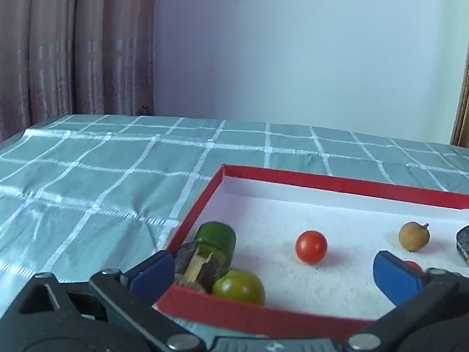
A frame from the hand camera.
To push the brown longan off the farther of the photo's left and right edges, which side of it do I poke, right or left?
a) left
b) right
Answer: b
If the picture were rotated 90 degrees to the left, would the brown longan sit below or above the red tomato at pixel (311, 246)?
a) below
b) above
Answer: b
Which object has less sideways clearance from the picture's left border, the red tomato at pixel (311, 246) or the green tomato at pixel (240, 287)?
a) the green tomato
b) the red tomato
Answer: a
